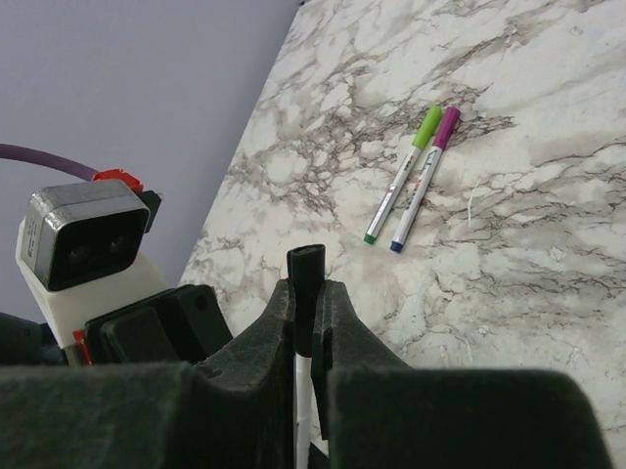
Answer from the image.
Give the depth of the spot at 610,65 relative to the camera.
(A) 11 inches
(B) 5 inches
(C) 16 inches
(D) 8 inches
(A)
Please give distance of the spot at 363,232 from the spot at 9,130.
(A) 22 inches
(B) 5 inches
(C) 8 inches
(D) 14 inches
(A)
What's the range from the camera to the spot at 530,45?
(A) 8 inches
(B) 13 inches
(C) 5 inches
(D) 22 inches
(B)
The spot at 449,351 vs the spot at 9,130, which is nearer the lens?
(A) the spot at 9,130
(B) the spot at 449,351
(B)
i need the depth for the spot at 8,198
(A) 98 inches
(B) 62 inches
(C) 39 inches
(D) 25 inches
(D)
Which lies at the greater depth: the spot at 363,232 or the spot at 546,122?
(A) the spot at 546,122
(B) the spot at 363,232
(B)
